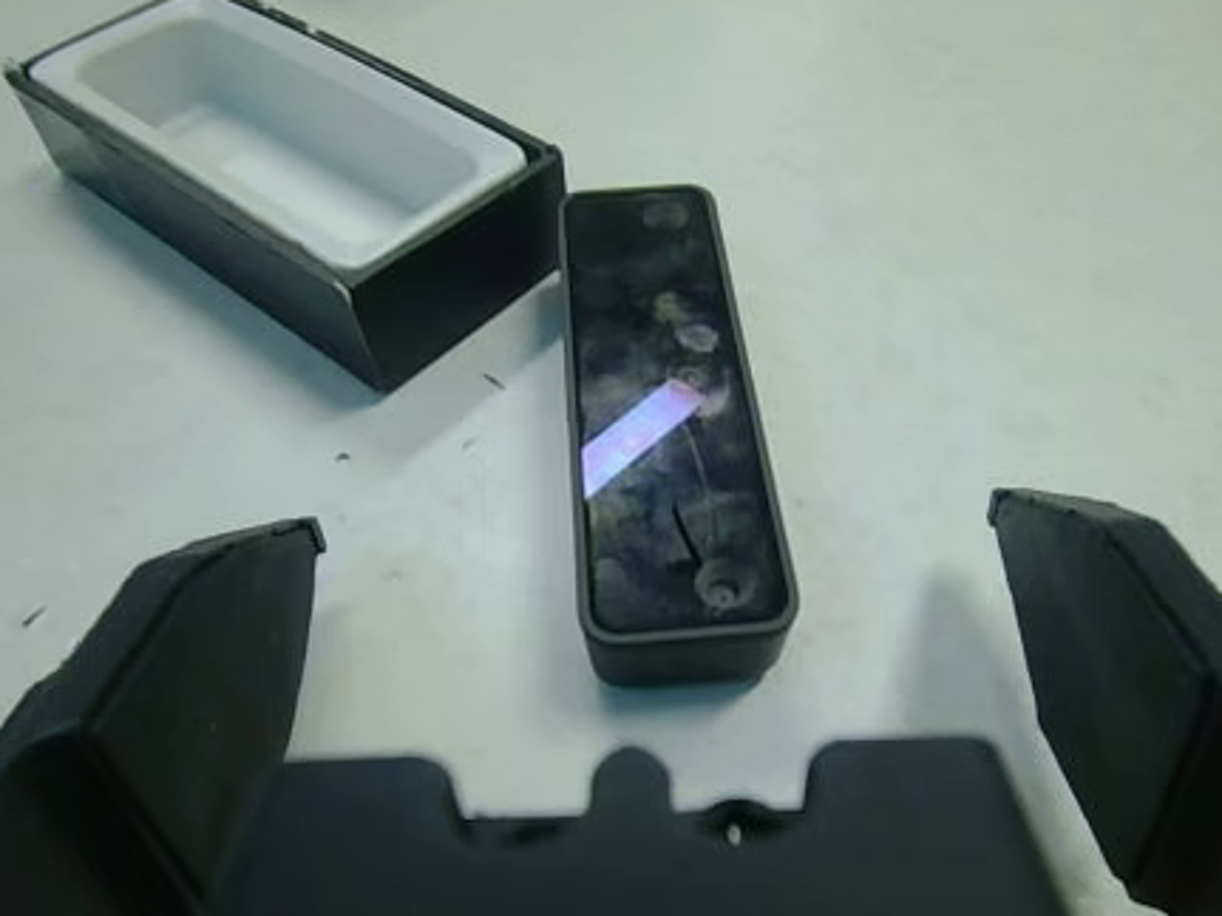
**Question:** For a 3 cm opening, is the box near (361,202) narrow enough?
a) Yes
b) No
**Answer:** b) No

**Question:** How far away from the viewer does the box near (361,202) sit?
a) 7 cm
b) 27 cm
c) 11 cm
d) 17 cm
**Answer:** d) 17 cm

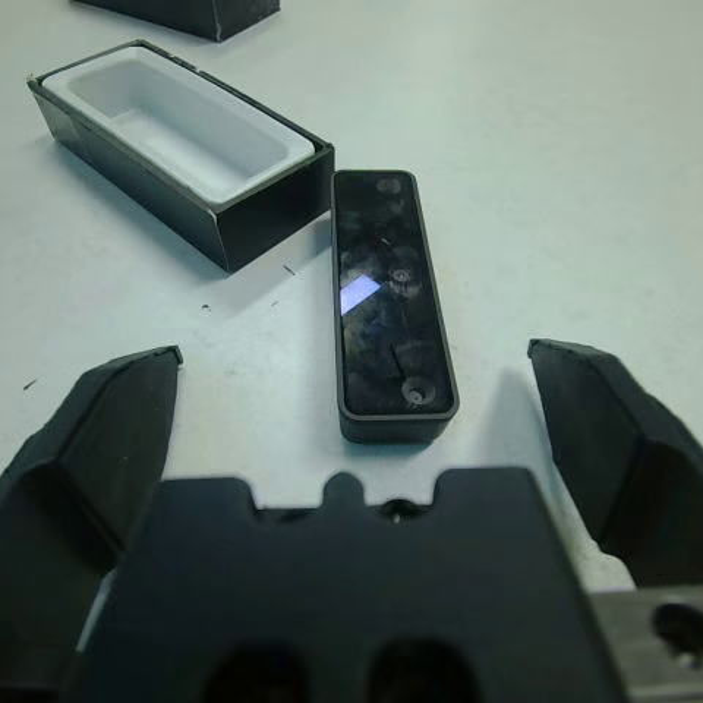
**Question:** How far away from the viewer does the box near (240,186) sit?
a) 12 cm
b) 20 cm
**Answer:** a) 12 cm

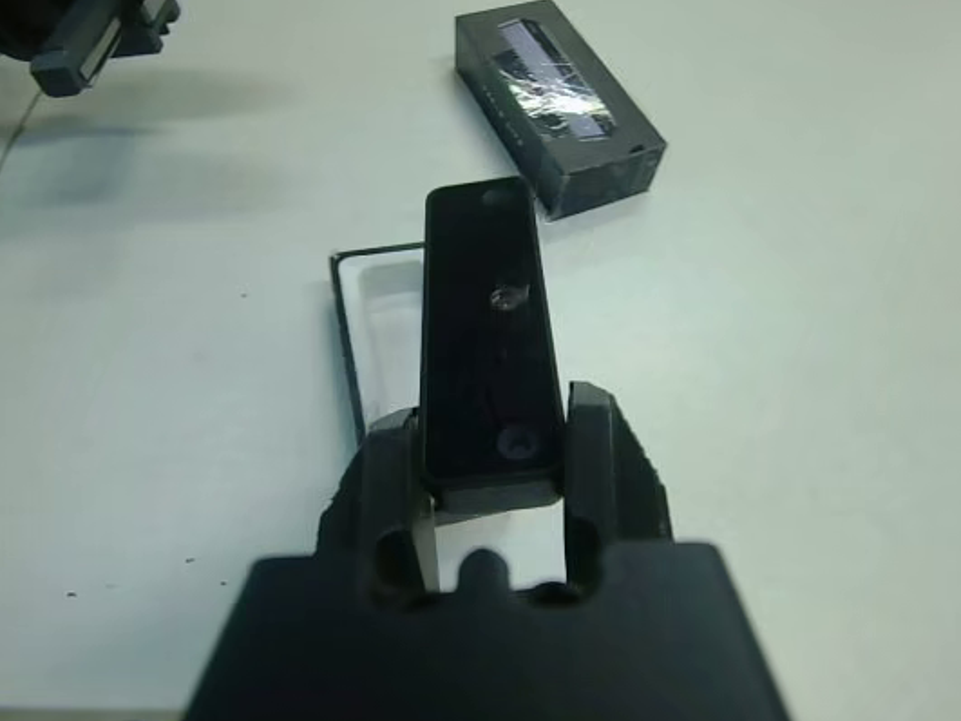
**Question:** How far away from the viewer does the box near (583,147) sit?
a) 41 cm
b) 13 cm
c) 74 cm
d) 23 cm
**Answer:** d) 23 cm

